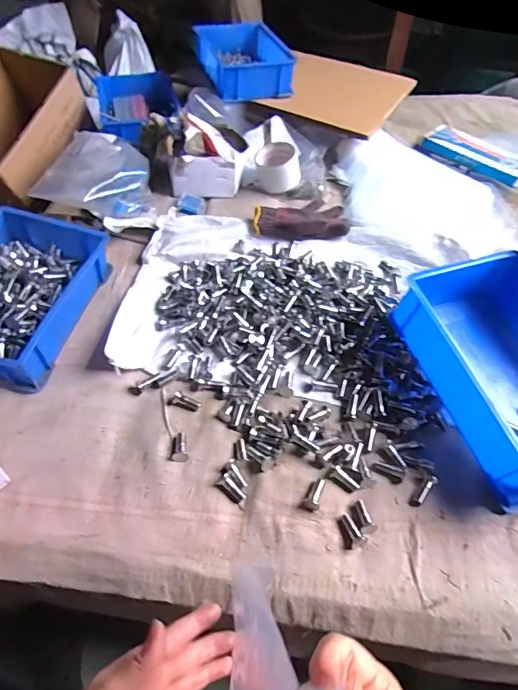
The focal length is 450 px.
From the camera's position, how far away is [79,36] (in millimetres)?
1521

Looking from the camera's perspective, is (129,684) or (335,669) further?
(129,684)

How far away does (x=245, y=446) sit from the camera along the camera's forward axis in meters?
0.56

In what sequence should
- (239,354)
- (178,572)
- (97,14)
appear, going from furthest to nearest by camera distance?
(97,14)
(239,354)
(178,572)

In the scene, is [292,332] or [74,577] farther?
[292,332]

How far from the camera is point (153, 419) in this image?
58.4cm

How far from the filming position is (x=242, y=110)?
1037mm

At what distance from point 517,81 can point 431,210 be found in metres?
0.66

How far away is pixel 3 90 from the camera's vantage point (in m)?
1.10

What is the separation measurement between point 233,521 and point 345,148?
826mm

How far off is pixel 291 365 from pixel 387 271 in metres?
0.27

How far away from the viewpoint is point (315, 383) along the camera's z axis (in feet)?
2.04

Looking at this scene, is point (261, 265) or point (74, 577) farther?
point (261, 265)

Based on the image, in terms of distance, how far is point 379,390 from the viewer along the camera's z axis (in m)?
0.60

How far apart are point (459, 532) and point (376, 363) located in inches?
8.91

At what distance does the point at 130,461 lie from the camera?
21.56 inches

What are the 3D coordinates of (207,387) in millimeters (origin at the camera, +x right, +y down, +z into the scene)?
(-70, 58, 610)

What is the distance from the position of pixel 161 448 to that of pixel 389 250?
0.52 m

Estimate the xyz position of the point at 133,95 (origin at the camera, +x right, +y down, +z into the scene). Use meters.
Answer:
(-0.325, -0.648, 1.171)

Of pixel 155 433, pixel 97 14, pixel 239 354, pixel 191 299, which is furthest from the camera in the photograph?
pixel 97 14

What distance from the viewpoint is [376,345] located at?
0.63 metres

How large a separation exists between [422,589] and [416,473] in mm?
127

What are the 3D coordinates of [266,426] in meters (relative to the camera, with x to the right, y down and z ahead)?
(0.010, 0.104, 0.570)
